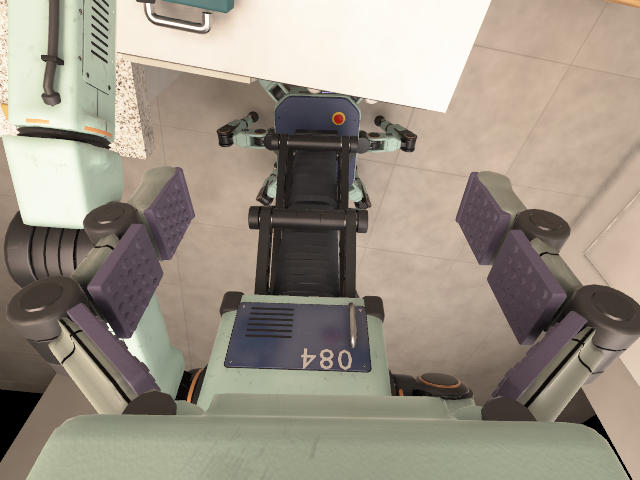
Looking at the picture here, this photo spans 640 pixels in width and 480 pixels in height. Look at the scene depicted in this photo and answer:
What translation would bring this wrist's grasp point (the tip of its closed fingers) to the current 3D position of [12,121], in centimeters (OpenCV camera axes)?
(-24.9, -7.7, 14.5)

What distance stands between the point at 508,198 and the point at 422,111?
1.571 metres

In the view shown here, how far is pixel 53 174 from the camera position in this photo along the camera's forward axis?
0.292m

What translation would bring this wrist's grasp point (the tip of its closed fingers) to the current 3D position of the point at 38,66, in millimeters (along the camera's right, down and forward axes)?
(-225, -119, 141)

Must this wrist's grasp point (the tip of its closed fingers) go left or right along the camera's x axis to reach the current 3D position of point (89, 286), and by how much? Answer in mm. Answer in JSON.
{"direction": "left", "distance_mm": 59}

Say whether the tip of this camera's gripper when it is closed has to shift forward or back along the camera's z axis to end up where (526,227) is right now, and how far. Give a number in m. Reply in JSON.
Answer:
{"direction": "back", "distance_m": 0.034}

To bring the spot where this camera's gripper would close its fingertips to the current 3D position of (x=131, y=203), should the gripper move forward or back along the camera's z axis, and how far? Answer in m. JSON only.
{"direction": "back", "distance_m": 0.026}

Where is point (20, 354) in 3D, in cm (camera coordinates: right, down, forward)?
(-248.0, 94.8, 292.6)

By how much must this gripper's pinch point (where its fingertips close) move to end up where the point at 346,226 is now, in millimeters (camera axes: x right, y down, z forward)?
(54, -10, 612)

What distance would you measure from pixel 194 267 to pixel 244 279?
0.316 metres

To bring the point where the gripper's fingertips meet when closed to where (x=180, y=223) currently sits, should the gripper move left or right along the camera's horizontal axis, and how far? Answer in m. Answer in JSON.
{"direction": "left", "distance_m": 0.054}

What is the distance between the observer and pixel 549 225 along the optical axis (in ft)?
0.342

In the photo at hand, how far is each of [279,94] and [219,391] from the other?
1.042 meters

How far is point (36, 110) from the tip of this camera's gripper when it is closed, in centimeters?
28.1

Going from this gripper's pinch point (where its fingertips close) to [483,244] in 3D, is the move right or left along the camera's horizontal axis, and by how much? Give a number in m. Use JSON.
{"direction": "right", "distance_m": 0.054}

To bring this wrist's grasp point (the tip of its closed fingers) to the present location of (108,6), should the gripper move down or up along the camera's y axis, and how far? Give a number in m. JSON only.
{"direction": "up", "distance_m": 0.192}

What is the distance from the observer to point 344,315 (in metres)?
0.605

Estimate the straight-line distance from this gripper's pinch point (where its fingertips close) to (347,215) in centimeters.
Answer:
62.2

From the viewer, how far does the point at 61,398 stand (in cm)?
290.1

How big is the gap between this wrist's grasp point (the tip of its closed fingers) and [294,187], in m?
0.907
